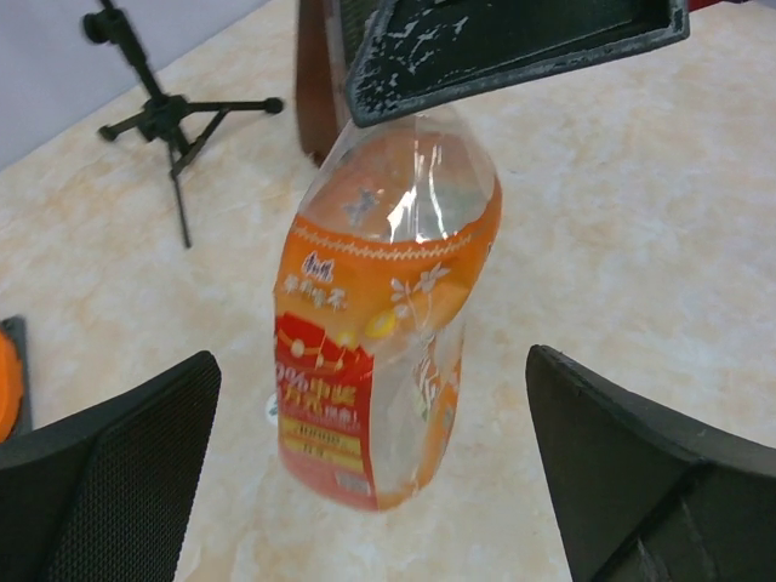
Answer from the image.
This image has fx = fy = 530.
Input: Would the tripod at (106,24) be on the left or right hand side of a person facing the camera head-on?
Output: Right.
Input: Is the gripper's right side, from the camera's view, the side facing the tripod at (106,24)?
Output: No.
